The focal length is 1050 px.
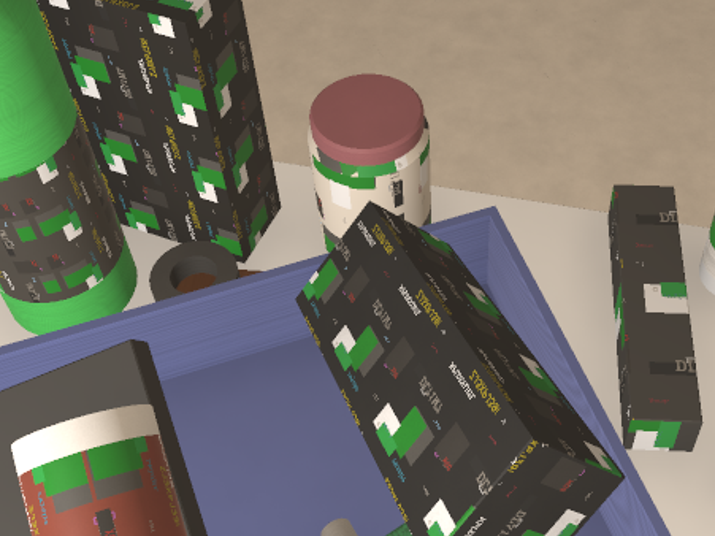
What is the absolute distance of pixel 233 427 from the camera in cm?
67.0

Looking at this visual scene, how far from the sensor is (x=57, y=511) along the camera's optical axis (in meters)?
0.480

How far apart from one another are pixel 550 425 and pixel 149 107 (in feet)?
1.092

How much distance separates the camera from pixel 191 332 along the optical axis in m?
0.666

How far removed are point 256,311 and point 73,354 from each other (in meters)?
0.111

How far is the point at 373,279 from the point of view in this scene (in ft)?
1.877

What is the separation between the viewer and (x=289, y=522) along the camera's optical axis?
62.8 centimetres

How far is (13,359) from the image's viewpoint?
63.5 centimetres

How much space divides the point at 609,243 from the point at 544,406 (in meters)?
0.284

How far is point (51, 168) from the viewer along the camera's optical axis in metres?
0.618

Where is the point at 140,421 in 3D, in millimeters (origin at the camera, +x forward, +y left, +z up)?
(503, 101, -71)

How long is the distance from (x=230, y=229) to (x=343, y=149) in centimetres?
12.0

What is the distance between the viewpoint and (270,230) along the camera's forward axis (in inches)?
30.38

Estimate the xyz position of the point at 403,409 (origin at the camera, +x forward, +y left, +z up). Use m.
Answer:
(0.511, -0.022, -0.069)
